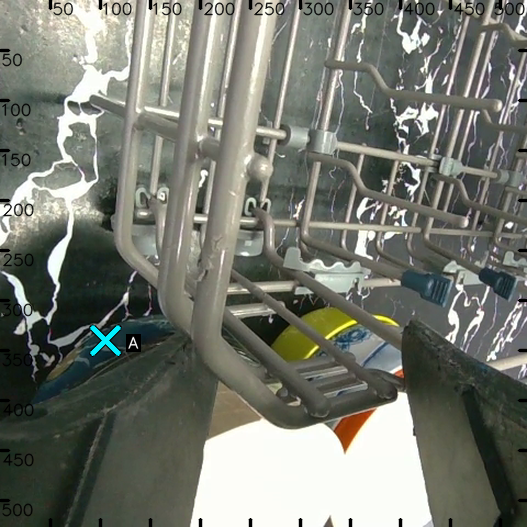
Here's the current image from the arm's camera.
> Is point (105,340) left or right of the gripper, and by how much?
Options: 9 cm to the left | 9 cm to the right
9 cm to the left
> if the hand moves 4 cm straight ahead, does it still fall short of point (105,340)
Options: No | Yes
No
